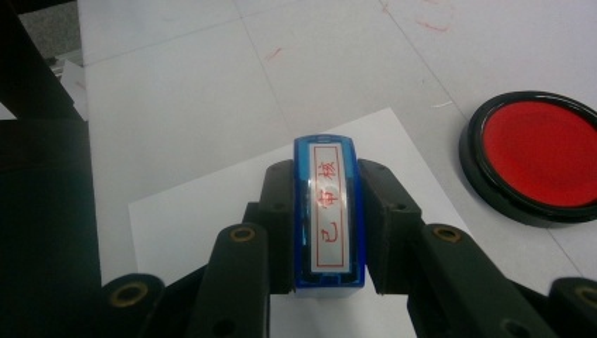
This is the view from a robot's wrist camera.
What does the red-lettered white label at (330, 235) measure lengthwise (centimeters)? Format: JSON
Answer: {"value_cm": 3.8}
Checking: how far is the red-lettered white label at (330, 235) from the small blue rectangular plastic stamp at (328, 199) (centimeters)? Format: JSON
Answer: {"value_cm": 1.0}
